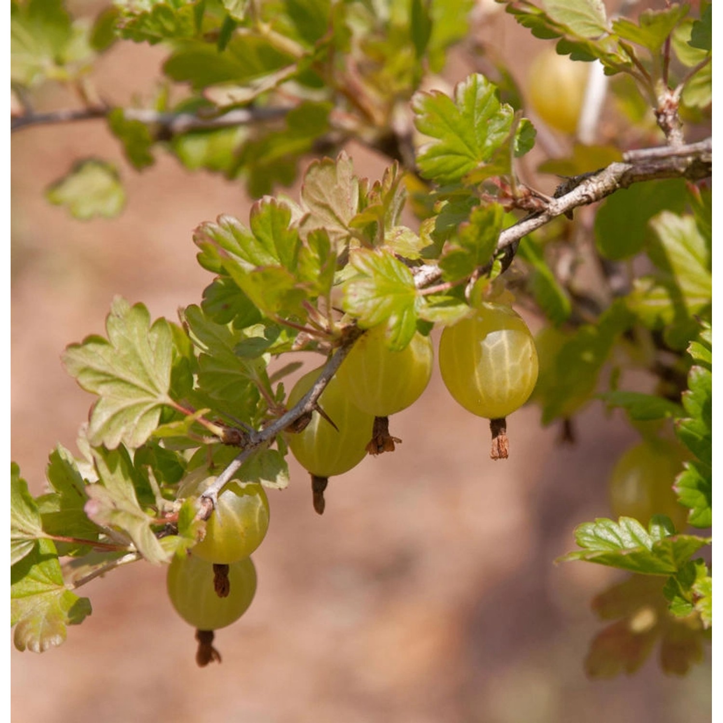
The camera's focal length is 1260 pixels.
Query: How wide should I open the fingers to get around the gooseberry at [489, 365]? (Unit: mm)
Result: 18 mm.
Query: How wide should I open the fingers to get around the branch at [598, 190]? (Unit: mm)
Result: 5 mm.
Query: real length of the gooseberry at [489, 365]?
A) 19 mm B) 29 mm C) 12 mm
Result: B) 29 mm
